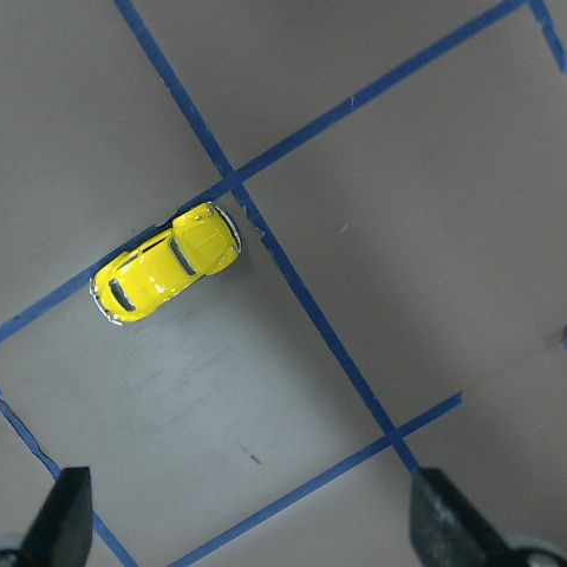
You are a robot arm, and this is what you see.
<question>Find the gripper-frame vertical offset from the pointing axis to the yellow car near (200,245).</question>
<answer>6.0 cm up</answer>
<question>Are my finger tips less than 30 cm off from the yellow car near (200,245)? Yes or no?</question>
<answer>Yes</answer>
